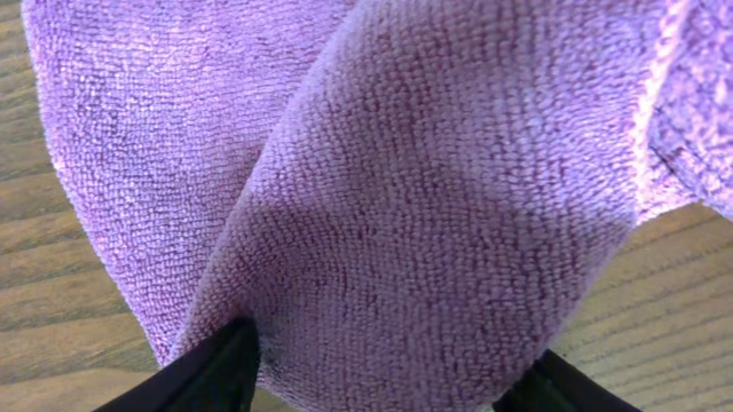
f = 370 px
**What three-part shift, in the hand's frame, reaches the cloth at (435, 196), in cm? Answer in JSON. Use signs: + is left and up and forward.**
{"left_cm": -2, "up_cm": 4, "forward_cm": 0}

